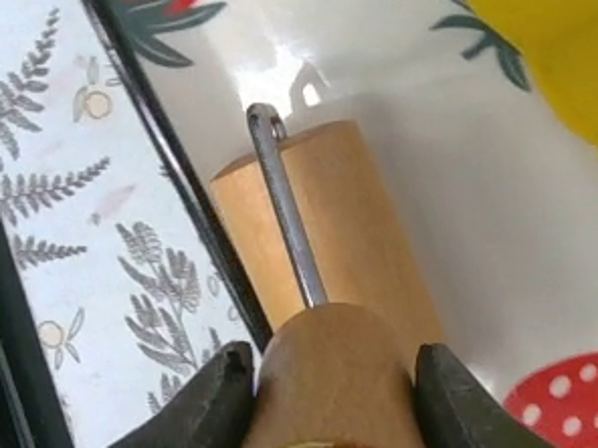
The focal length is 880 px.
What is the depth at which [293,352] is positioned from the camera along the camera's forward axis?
143mm

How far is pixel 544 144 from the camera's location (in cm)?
23.9

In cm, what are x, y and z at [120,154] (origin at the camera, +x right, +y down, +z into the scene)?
(-5.1, -2.0, 25.6)

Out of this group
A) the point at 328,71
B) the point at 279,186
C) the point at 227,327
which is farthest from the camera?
the point at 227,327

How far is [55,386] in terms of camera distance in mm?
278

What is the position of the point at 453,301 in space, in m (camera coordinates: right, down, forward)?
(0.045, 0.023, 0.253)

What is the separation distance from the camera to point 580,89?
0.233m

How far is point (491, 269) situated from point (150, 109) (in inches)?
4.21

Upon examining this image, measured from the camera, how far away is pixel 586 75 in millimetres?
232

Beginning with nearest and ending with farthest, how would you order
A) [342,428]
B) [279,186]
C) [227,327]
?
[342,428] < [279,186] < [227,327]

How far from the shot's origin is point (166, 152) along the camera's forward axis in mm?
251

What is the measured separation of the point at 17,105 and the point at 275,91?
0.248ft

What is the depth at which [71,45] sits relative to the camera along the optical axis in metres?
0.250

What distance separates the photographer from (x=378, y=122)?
0.796ft

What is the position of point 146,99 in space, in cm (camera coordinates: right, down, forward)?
(-4.2, -3.5, 24.7)

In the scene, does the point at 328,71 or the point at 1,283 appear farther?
the point at 1,283

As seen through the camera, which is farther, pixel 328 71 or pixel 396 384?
pixel 328 71

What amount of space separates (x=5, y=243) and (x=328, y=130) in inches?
4.46

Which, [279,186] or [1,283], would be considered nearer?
[279,186]

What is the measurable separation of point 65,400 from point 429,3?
164 mm

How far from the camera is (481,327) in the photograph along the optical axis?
0.255 meters

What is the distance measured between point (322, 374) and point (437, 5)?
13.8cm

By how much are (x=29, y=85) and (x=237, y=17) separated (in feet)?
0.210
